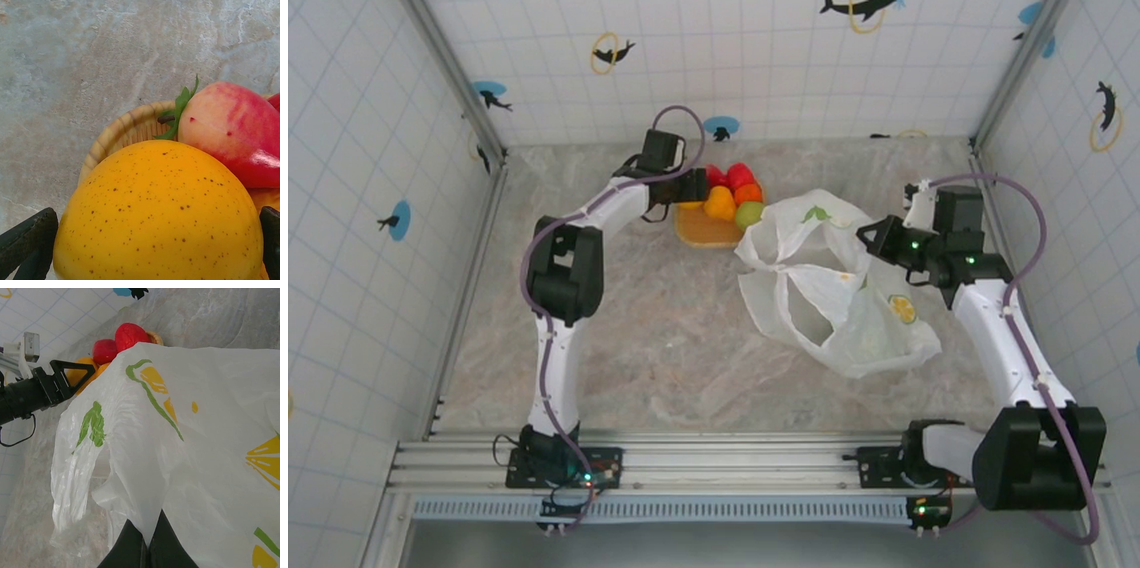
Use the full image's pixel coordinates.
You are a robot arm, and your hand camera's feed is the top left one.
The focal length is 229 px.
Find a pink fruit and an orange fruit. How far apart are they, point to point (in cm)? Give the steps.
Pink fruit: at (242, 140), depth ≈ 9.5 cm
Orange fruit: at (160, 210), depth ≈ 6.7 cm
Difference in the image plane ≈ 4.1 cm
Depth difference = 9.5 - 6.7 = 2.8 cm
Total distance = √(difference in the image plane² + depth difference²) = √(4.1² + 2.8²) = 5.0 cm
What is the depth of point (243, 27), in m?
0.212
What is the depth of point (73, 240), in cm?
6.9
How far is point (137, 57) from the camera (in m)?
0.179
